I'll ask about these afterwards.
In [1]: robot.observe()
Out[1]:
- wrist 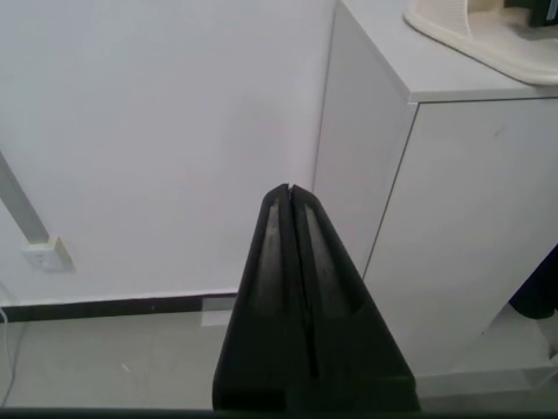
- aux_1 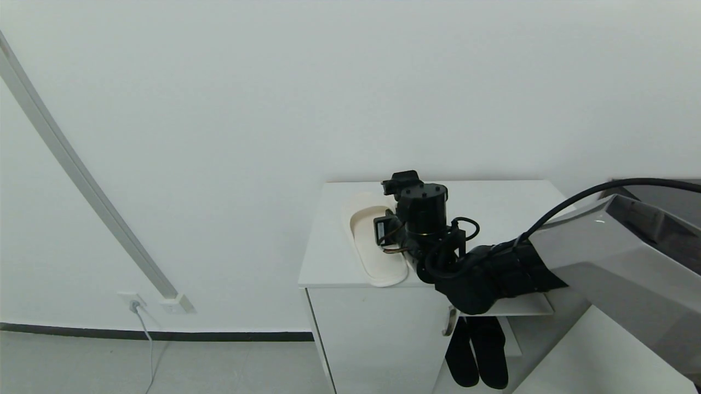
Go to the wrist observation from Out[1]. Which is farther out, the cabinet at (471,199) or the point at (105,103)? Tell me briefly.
The point at (105,103), by depth.
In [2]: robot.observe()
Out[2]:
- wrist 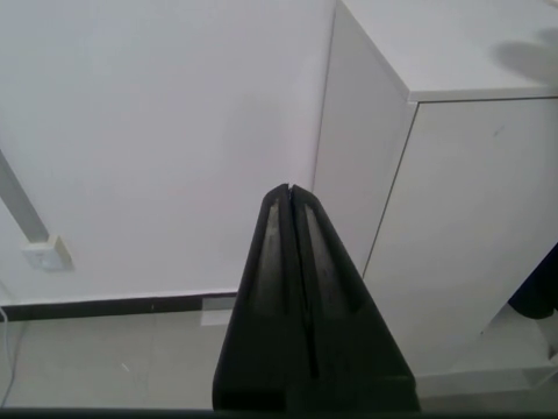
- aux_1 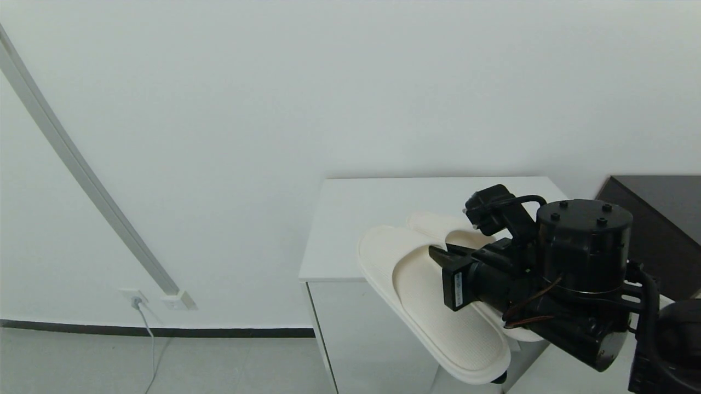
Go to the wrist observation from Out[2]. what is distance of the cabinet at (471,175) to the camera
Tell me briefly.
The cabinet at (471,175) sits about 369 millimetres away.
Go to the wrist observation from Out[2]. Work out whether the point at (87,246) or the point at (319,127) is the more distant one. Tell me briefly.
I'd go with the point at (87,246).
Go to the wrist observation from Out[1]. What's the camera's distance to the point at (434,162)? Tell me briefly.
About 352 millimetres.
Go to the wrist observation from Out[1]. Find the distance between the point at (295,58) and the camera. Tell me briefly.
555 millimetres from the camera.
